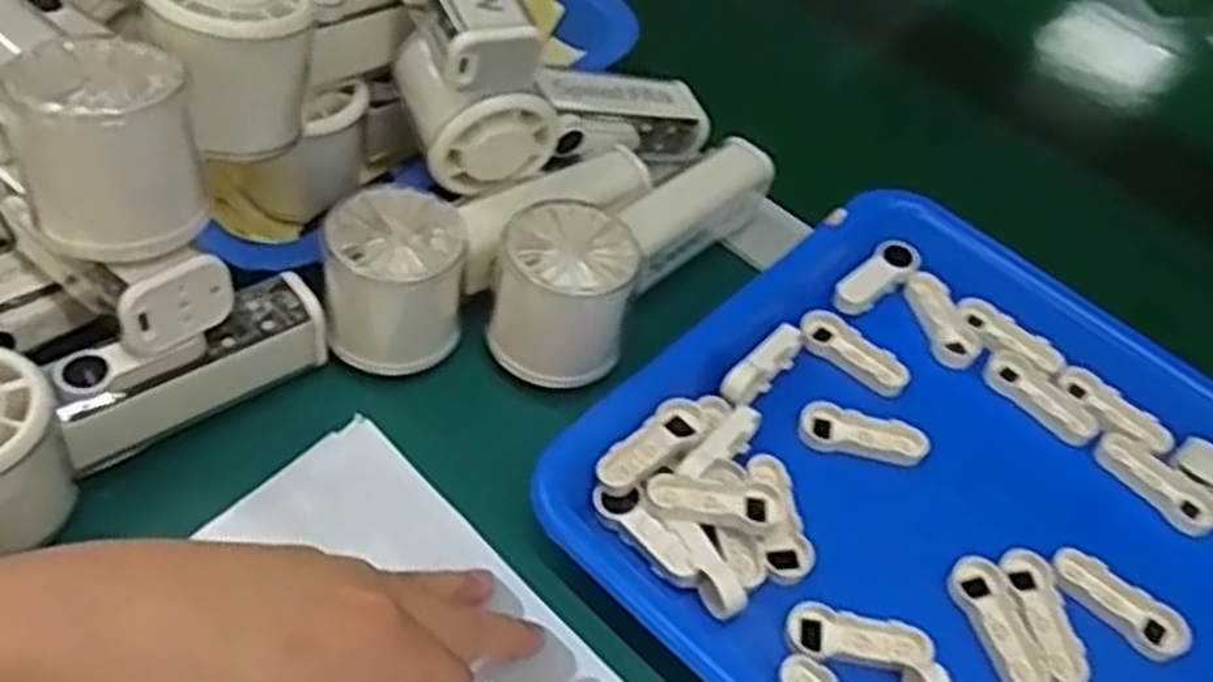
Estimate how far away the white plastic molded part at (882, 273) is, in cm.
46.1
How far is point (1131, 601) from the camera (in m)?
0.37
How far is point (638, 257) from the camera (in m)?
0.41
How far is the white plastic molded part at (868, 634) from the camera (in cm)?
35.5
